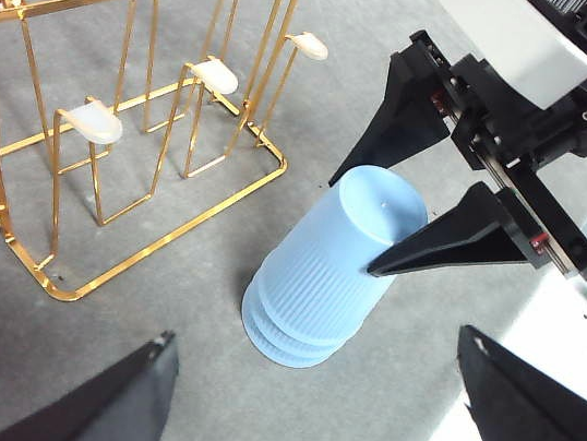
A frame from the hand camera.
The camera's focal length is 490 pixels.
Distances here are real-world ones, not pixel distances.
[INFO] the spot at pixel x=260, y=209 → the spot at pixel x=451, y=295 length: 19.6 cm.
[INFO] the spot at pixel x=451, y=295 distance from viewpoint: 46.0 cm.
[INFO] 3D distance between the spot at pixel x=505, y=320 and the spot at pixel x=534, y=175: 26.7 cm.
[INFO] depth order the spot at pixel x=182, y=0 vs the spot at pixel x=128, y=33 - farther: The spot at pixel x=182, y=0.
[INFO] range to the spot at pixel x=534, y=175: 24.1 cm.
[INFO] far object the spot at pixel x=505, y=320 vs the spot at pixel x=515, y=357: The spot at pixel x=505, y=320.
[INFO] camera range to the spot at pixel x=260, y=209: 43.8 cm.
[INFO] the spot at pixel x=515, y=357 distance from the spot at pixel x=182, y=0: 55.6 cm.
